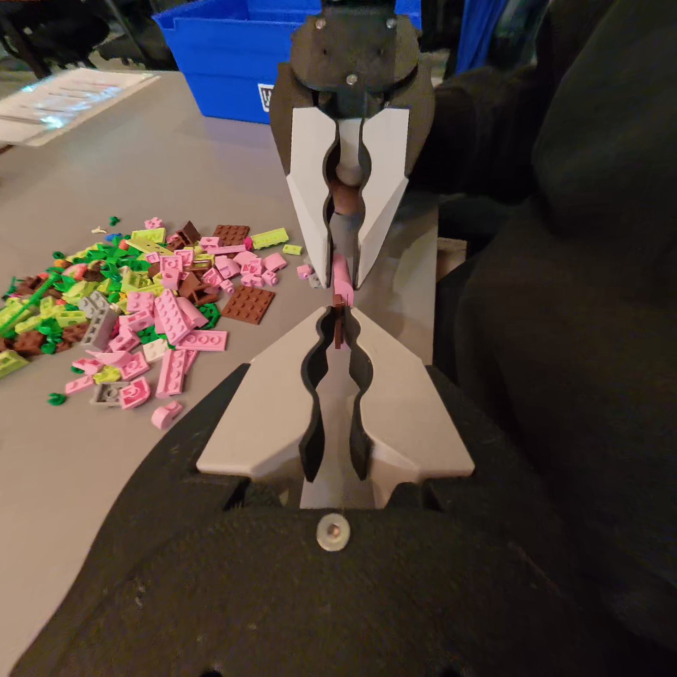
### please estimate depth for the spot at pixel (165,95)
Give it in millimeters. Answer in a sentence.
The spot at pixel (165,95) is at a depth of 484 millimeters.

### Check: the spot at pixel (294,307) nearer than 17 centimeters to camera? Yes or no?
No.

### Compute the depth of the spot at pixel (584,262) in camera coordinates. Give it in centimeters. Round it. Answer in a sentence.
The distance from the camera to the spot at pixel (584,262) is 15 centimeters.

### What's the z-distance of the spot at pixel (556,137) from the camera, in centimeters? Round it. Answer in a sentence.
In this image, the depth of the spot at pixel (556,137) is roughly 18 centimeters.

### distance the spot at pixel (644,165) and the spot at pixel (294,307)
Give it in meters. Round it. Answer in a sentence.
As the crow flies, the spot at pixel (644,165) to the spot at pixel (294,307) is 0.20 meters.

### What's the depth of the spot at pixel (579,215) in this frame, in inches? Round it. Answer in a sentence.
The distance from the camera to the spot at pixel (579,215) is 6 inches.

